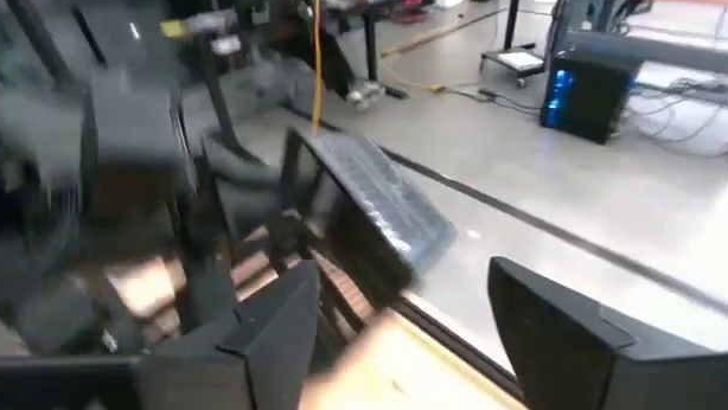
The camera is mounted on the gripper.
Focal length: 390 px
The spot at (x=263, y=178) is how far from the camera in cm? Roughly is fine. 25
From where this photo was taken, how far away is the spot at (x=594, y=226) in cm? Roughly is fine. 199
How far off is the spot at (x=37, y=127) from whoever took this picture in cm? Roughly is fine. 17
